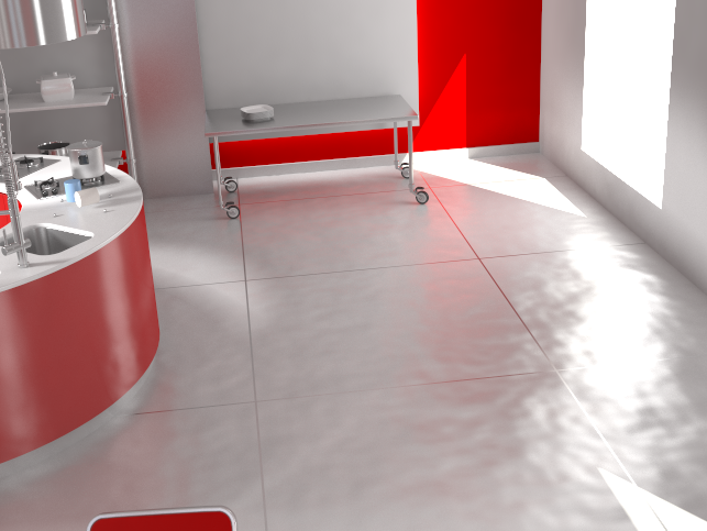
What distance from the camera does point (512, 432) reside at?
4.42 m

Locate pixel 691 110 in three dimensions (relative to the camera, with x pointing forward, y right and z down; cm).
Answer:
(559, 192, -88)

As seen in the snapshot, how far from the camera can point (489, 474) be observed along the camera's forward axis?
4.14 metres

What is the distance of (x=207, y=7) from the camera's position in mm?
7301

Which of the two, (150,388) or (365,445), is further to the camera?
(150,388)

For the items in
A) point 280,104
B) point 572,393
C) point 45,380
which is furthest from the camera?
point 280,104

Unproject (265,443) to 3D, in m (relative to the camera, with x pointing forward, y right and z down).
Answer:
(4.42, -0.40, 0.80)

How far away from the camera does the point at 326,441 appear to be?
14.5 ft

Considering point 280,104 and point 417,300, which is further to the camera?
point 280,104

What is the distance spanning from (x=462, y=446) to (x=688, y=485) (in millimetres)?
932

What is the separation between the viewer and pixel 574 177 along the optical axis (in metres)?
7.62

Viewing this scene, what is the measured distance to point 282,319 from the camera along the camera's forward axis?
560 cm

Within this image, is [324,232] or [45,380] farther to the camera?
[324,232]

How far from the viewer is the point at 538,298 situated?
571 centimetres

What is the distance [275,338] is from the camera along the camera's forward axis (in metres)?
5.38

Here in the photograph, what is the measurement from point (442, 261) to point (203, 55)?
2.61m

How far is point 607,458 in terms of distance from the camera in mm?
4211

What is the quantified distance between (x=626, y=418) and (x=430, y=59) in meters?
4.28

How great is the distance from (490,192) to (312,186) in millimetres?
1427

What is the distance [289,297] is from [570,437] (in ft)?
6.84

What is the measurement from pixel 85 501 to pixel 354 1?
4.66 m

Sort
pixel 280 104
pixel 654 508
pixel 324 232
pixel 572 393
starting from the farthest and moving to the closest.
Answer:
1. pixel 280 104
2. pixel 324 232
3. pixel 572 393
4. pixel 654 508

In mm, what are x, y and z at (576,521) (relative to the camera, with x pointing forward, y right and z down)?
(3835, 858, 985)
